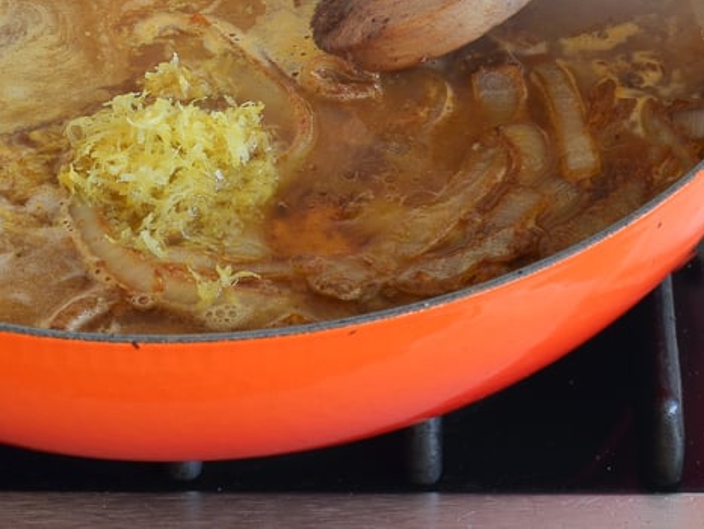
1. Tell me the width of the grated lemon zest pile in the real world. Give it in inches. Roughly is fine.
About 2 in.
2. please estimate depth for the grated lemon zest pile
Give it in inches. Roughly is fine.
21 in from the camera.
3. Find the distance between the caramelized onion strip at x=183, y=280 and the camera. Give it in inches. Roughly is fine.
I'd say 20 in.
